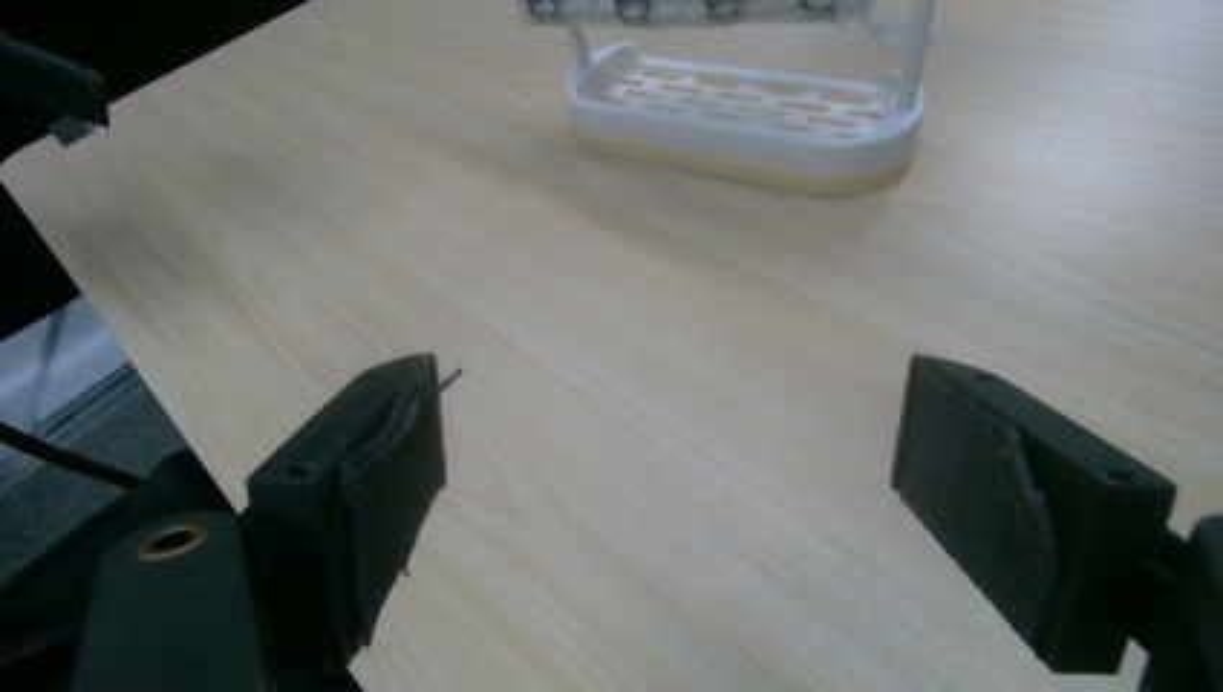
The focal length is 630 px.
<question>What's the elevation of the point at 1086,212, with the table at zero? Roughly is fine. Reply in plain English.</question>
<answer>Its height is 0 cm.</answer>
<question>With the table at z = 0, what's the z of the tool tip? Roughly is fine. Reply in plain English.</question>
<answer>The drop is 9 cm.</answer>
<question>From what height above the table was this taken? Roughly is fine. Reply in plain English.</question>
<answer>The camera is at 18 cm.</answer>
